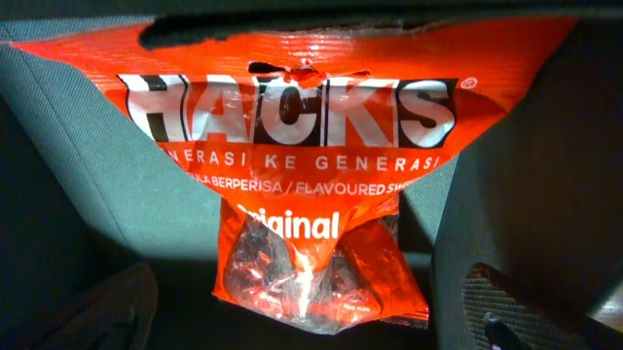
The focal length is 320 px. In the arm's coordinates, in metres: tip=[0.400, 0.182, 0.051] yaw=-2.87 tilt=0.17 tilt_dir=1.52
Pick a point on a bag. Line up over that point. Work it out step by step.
Bag: at (306, 120)
Spot straight below the gripper: (309, 263)
Gap right in the picture ≈ -0.002 m
Gap up in the picture ≈ 0.046 m
Picture right, in the arm's axes = (cos(yaw), sin(yaw)) = (cos(-2.87), sin(-2.87)) = (-0.963, -0.268)
Picture up, in the arm's axes = (-sin(yaw), cos(yaw)) = (0.268, -0.963)
Move = gap right × picture right + gap up × picture up = -0.002 × (-0.963, -0.268) + 0.046 × (0.268, -0.963) = (0.014, -0.044) m
Goal = tip + move = (0.400, 0.182) + (0.014, -0.044) = (0.414, 0.138) m
Length of the move = √(0.014² + (-0.044)²) = 0.046 m
Lined up before moving (within 0.02 m)? 0.046 ≥ 0.02, so no
